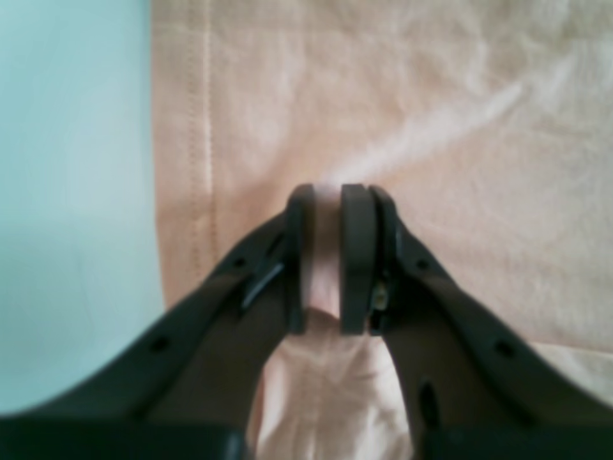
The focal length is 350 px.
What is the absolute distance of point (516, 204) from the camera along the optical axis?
4.83 inches

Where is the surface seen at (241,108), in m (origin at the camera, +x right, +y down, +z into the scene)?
(-0.024, -0.045, 0.131)

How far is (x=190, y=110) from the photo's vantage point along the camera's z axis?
131mm

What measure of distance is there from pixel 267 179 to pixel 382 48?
0.064 metres

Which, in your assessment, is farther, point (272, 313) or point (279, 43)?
point (279, 43)

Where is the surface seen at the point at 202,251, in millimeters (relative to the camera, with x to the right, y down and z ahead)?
(-38, 8, 133)

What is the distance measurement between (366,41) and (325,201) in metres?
0.060

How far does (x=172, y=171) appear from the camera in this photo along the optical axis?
133mm

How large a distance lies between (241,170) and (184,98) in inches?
1.31

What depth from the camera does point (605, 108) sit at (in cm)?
11.8

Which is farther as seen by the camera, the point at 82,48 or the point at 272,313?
the point at 82,48

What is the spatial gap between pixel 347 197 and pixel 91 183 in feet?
0.322

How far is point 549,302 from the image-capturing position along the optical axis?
123mm

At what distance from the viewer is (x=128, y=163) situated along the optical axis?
0.134 metres

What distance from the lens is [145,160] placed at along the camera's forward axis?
133 millimetres

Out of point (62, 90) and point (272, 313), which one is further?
point (62, 90)

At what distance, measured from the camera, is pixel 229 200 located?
0.437 ft

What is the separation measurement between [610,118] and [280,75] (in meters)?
0.122

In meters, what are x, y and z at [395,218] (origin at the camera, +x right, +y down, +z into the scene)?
(0.025, -0.003, 0.094)

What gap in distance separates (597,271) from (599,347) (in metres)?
0.029

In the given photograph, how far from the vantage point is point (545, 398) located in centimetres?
4.9
